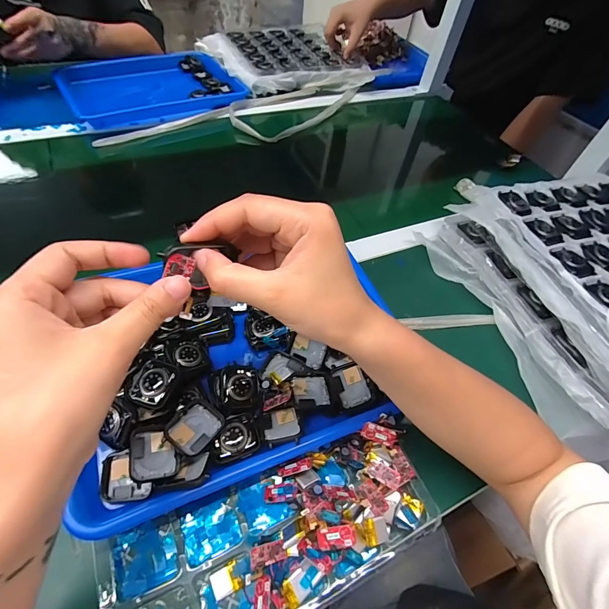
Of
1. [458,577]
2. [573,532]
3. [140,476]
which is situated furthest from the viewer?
[458,577]

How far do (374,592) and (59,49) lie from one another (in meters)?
1.021

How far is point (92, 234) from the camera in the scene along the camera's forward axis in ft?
3.458

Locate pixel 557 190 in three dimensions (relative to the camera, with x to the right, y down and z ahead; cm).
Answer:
(35.1, -15.9, 48.4)

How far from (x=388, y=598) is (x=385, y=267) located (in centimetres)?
41.7

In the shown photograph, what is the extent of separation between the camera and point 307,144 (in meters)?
1.937

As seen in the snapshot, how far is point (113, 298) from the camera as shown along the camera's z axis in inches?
7.70

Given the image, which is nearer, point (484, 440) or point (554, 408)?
point (484, 440)

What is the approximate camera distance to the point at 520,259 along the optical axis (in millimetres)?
412

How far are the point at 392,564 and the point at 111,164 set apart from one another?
3.603 feet

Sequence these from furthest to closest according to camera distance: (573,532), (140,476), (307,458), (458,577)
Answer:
(458,577) → (307,458) → (140,476) → (573,532)

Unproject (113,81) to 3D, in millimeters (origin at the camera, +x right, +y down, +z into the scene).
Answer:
(-398, -464, 723)

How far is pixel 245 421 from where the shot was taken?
30.4 centimetres

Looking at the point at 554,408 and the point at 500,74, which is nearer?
the point at 554,408

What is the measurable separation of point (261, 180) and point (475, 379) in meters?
2.011

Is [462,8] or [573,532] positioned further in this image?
[462,8]

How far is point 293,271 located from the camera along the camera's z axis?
19.4 centimetres

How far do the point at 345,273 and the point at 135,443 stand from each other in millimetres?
213

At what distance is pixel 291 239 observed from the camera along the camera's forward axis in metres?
0.194

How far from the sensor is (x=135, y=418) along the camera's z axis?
288 millimetres

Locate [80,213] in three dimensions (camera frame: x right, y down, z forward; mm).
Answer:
(-656, -266, 1020)

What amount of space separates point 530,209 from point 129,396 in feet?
1.685

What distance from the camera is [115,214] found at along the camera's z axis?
103.2cm
